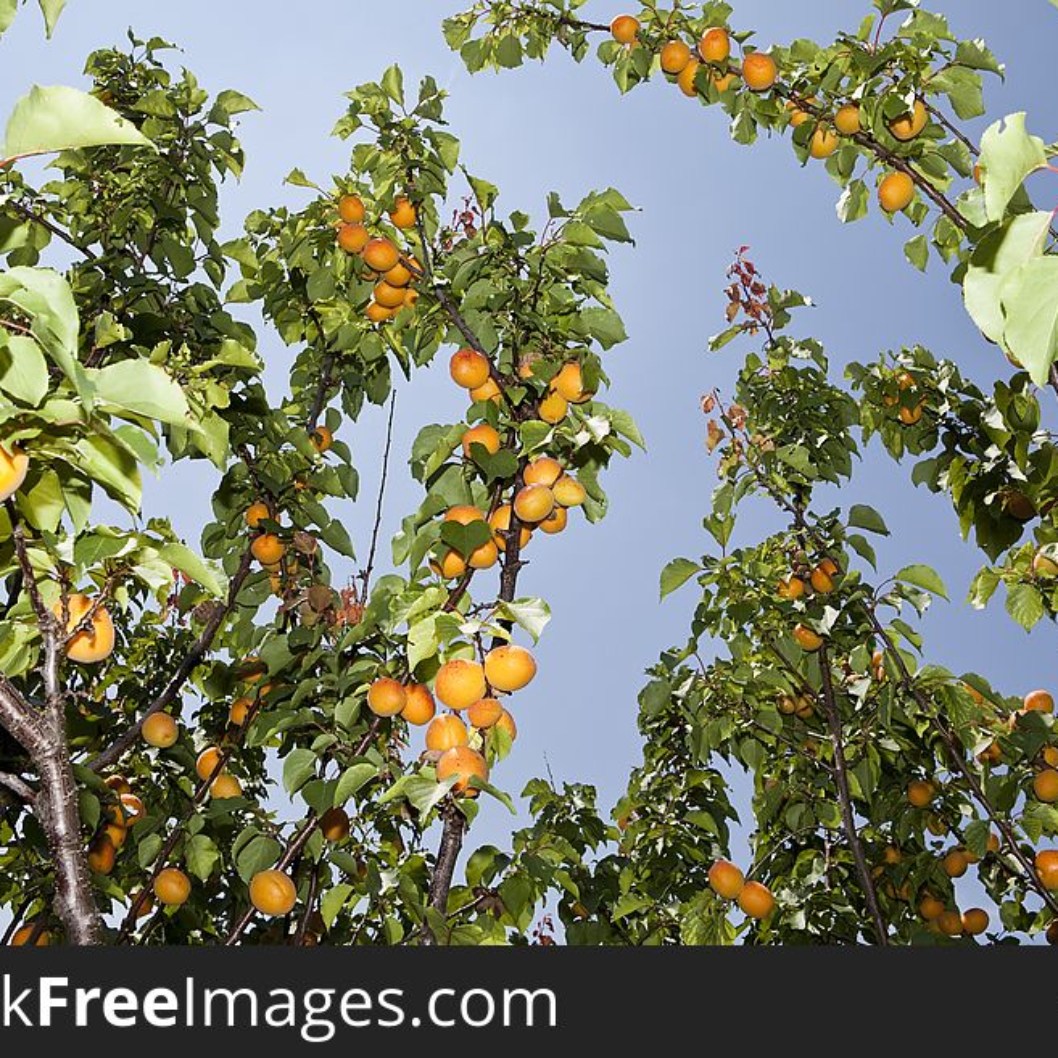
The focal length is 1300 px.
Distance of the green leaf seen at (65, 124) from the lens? ~25.3 in
